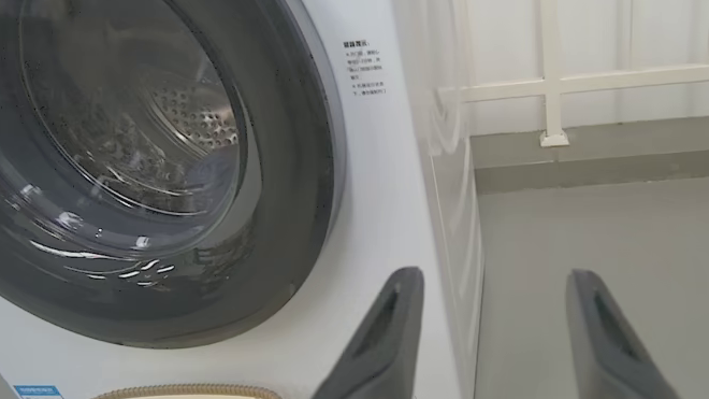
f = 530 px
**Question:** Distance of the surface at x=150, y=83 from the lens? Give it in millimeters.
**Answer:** Estimated at 532 millimeters.

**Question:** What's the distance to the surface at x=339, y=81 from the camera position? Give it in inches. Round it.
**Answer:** About 18 inches.

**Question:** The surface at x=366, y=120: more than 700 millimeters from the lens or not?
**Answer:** no

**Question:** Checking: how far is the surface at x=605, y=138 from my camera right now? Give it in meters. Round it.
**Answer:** 1.17 meters.

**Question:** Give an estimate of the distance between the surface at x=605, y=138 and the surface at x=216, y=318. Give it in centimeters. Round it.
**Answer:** 100 centimeters

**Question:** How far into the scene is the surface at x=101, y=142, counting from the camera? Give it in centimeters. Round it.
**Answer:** That's 59 centimeters.

